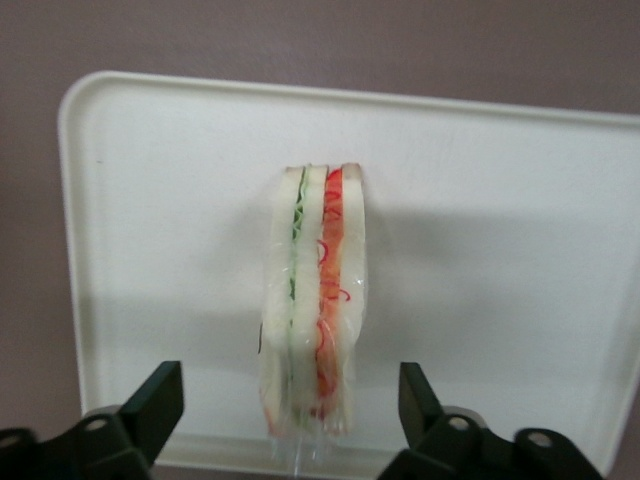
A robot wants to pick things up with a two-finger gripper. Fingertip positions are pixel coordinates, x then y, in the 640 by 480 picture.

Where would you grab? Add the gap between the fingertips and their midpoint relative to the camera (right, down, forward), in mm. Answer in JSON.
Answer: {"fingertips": [[246, 302], [383, 308]], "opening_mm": 69, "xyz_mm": [-4, 30, 195]}

